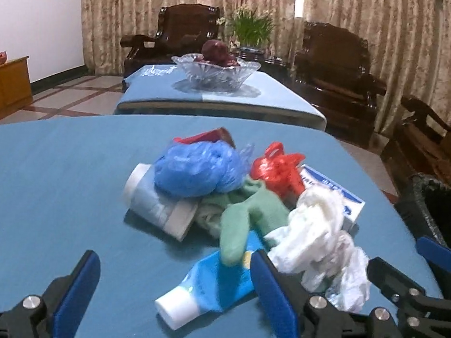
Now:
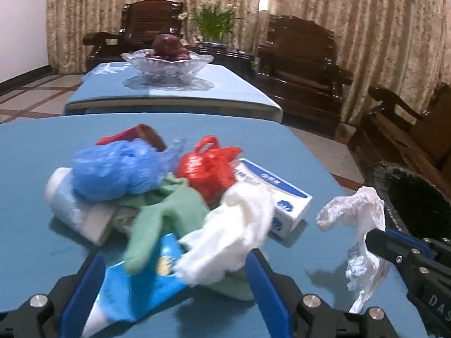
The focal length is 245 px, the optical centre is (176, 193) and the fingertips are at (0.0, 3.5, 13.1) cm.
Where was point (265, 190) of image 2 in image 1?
[335, 193]
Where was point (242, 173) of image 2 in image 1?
[306, 178]
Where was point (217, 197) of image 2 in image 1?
[287, 199]
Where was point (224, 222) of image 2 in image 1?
[309, 219]
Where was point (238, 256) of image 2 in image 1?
[320, 248]
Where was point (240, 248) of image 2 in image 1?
[323, 242]
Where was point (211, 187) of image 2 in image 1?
[281, 189]
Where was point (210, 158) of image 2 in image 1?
[280, 162]
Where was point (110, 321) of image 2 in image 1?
[202, 311]
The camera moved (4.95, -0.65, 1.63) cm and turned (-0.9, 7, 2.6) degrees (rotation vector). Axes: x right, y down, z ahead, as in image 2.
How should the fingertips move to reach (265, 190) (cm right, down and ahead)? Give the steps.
In image 1: (335, 193)
Lens distortion: too large to triangulate
Estimated depth ≈ 18.1 cm
Right of the camera ≈ 6.8 cm
Down from the camera ≈ -0.2 cm
Offset = (right, down, depth) - fingertips = (6.8, -0.2, 18.1) - (0.0, 3.5, 13.1) = (6.8, -3.7, 5.0) cm
Between the fingers? no
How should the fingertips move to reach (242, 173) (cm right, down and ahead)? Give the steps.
In image 1: (306, 178)
Lens distortion: too large to triangulate
Estimated depth ≈ 27.2 cm
Right of the camera ≈ 7.5 cm
Down from the camera ≈ -2.3 cm
Offset = (right, down, depth) - fingertips = (7.5, -2.3, 27.2) - (0.0, 3.5, 13.1) = (7.5, -5.8, 14.1) cm
Between the fingers? no
